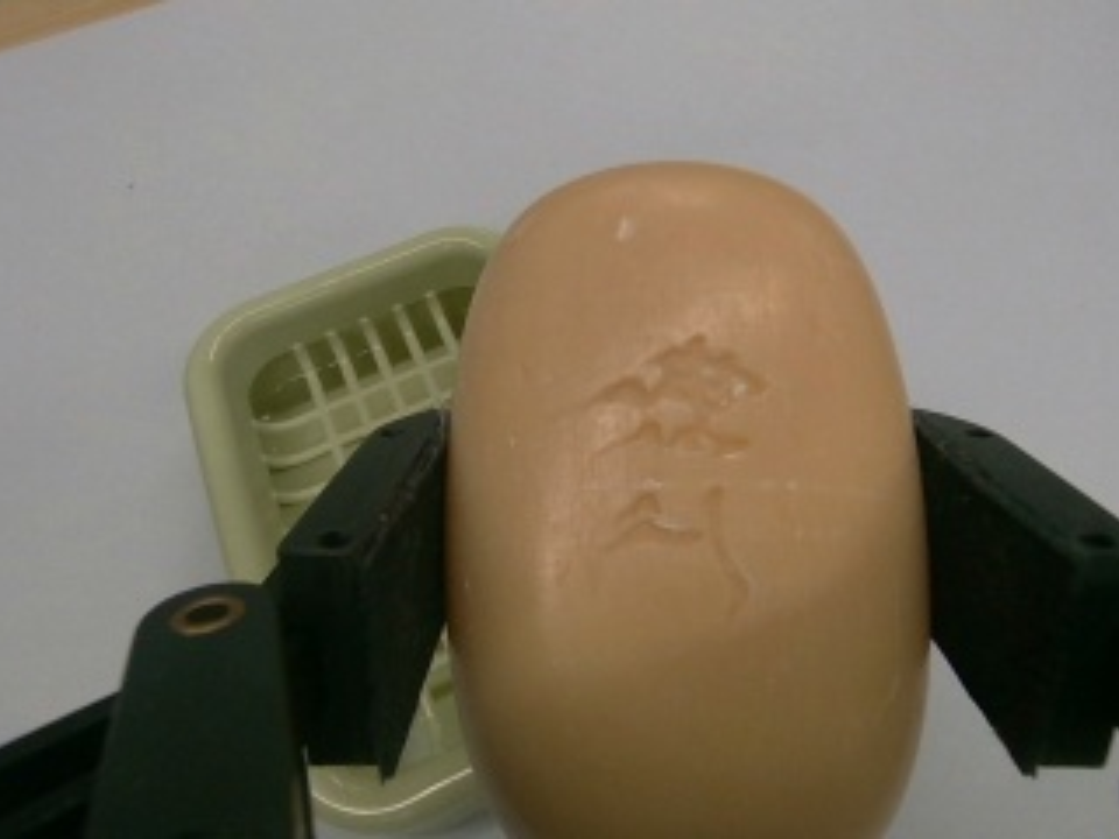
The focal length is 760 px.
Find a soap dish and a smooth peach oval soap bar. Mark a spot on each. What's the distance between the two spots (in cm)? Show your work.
Soap dish: pixel (330, 358), depth ≈ 19.0 cm
Smooth peach oval soap bar: pixel (690, 582), depth ≈ 7.1 cm
Gap in the image plane ≈ 8.1 cm
Depth gap = 19.0 - 7.1 = 11.9 cm
Distance = √(gap in the image plane² + depth gap²) = √(8.1² + 11.9²) = 14.4 cm
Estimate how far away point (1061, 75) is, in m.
0.248
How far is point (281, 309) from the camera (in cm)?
17.9
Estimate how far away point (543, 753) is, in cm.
7.2
